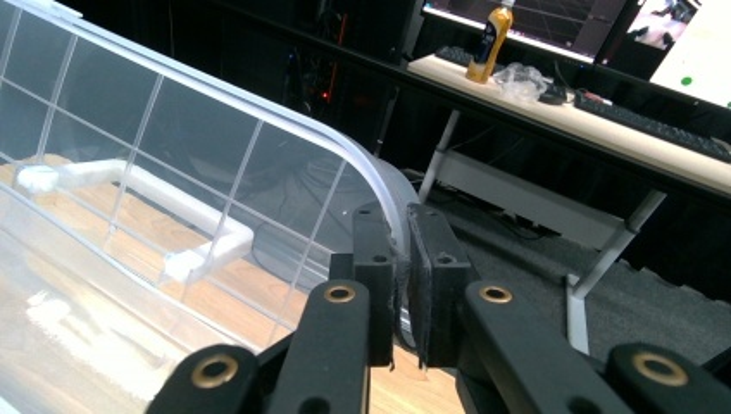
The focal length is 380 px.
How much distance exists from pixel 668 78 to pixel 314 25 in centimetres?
139.2

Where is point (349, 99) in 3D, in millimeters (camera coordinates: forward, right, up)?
(1854, -77, 533)

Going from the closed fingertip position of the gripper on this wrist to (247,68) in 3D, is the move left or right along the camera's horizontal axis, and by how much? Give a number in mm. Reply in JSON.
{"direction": "left", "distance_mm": 434}

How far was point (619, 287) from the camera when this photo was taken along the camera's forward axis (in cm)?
172.4

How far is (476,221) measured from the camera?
1868mm

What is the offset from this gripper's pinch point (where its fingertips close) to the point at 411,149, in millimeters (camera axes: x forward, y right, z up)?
(1851, 234, 309)

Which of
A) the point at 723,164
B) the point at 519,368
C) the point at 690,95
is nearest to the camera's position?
the point at 519,368

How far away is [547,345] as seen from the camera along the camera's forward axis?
57 millimetres

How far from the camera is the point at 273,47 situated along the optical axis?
1.324 meters

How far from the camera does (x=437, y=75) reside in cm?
101.8

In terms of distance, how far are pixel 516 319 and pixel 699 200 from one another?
104.3cm

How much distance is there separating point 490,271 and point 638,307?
0.694 meters

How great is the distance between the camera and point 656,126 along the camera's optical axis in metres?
1.106

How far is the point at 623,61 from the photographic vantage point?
118.2cm

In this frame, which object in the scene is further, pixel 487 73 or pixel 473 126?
pixel 473 126

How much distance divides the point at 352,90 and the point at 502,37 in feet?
3.045

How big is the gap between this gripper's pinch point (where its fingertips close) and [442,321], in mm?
38

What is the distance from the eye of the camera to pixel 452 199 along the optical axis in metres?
1.984

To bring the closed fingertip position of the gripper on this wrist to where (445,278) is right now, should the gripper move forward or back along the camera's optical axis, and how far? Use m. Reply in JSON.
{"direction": "back", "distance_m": 0.036}

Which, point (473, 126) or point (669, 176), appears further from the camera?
point (473, 126)

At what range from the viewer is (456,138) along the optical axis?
5.211ft

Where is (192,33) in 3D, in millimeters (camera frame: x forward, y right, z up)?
(1253, -580, 583)

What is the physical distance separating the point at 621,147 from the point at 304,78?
4.240 ft

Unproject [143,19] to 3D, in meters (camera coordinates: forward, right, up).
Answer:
(1.201, -0.712, 0.604)

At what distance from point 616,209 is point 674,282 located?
1.811ft

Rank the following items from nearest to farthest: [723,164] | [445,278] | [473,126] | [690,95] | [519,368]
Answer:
[519,368] < [445,278] < [723,164] < [690,95] < [473,126]
